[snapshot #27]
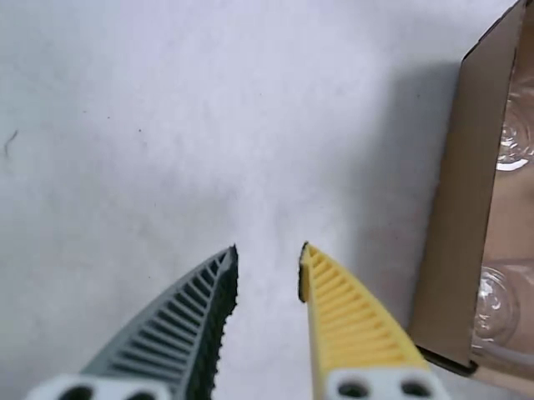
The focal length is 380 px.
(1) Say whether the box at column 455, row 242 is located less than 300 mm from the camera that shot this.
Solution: Yes.
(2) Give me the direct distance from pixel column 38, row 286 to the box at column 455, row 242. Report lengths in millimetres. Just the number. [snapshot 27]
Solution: 177
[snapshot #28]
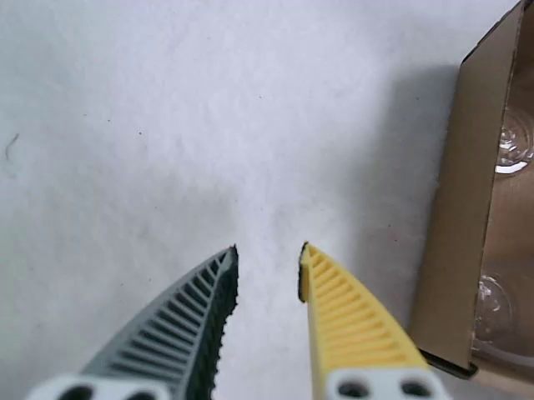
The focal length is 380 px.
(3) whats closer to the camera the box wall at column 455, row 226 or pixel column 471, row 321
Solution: pixel column 471, row 321
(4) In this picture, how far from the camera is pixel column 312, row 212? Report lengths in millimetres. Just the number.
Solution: 178
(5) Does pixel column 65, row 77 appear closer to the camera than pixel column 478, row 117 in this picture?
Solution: No.
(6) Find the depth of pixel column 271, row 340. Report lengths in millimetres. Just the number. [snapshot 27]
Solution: 165
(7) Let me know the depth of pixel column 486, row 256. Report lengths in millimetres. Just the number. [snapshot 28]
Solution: 173
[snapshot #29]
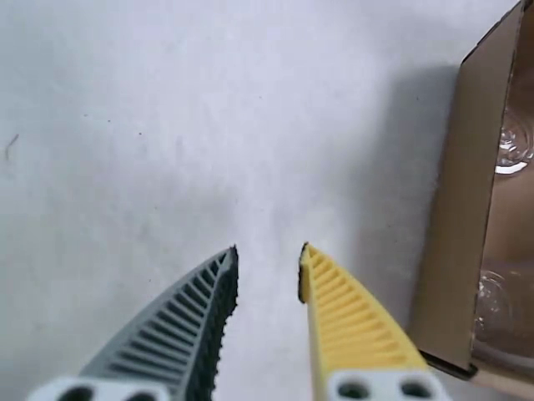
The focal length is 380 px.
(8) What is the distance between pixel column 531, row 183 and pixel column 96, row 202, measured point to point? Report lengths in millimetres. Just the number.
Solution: 206
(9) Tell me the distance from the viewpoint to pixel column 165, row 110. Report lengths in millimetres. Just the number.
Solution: 186
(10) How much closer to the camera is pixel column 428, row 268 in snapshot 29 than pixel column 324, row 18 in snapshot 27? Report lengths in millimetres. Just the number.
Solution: 30
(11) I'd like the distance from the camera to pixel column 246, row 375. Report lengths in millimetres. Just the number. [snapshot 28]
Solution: 162
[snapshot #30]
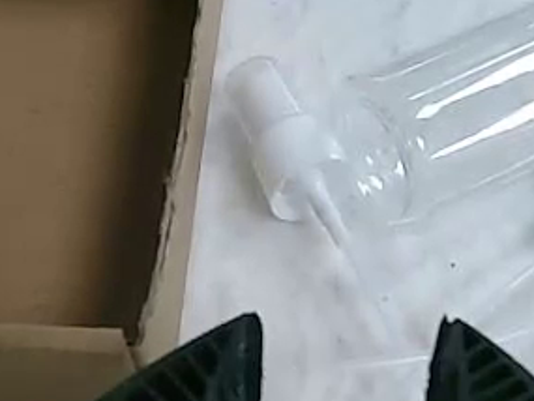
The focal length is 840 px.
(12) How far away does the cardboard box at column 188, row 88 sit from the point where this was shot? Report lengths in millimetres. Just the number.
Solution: 190
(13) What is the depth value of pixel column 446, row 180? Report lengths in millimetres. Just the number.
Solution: 229
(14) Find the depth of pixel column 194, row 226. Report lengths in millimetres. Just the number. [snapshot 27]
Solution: 174
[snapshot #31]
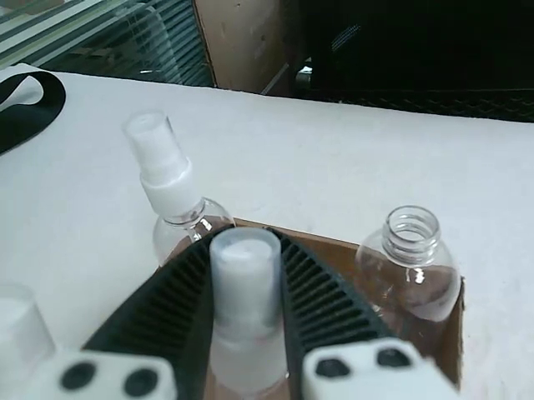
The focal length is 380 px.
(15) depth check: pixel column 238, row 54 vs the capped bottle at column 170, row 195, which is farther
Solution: pixel column 238, row 54
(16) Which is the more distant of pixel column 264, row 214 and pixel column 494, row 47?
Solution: pixel column 494, row 47
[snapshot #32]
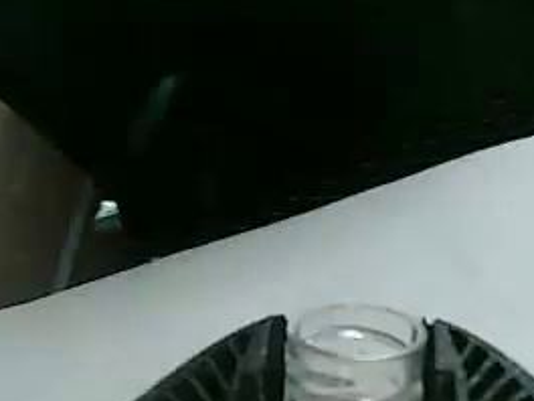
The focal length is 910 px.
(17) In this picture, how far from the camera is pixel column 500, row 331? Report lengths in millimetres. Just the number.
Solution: 424
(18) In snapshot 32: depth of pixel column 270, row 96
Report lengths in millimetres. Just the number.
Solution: 710
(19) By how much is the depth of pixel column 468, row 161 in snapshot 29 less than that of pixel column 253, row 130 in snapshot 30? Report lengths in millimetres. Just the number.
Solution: 66
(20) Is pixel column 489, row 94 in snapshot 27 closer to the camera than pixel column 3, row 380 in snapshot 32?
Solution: Yes.
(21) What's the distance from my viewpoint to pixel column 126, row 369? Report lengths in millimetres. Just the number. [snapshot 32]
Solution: 507
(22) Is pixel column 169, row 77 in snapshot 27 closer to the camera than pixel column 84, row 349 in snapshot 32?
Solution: Yes.
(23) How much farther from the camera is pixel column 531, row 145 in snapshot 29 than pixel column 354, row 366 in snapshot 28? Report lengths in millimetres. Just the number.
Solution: 103
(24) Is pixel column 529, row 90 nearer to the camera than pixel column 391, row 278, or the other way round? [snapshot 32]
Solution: pixel column 391, row 278
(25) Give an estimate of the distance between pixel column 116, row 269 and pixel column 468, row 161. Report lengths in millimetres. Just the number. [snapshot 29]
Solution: 158
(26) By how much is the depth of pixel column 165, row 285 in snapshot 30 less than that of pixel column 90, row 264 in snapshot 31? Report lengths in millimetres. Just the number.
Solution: 119
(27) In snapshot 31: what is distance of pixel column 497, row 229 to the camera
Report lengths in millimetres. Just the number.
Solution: 279
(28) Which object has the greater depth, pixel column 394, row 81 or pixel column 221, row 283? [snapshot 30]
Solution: pixel column 394, row 81
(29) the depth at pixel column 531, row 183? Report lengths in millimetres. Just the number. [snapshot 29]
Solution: 181
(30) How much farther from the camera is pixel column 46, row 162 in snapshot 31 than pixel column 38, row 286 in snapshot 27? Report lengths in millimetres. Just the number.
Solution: 239
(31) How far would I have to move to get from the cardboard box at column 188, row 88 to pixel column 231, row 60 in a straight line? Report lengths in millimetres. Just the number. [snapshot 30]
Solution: 70
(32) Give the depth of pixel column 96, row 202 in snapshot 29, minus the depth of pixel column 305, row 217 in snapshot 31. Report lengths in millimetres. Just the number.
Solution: -131
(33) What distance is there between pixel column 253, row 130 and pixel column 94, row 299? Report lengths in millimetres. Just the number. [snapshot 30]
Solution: 59
